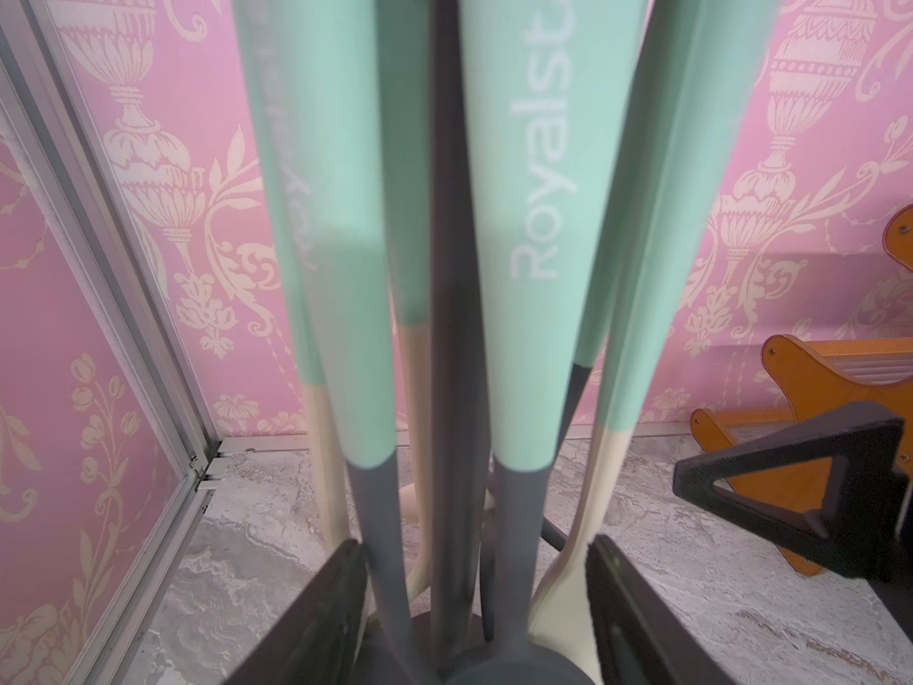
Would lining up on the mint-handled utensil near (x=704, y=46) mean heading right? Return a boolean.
True
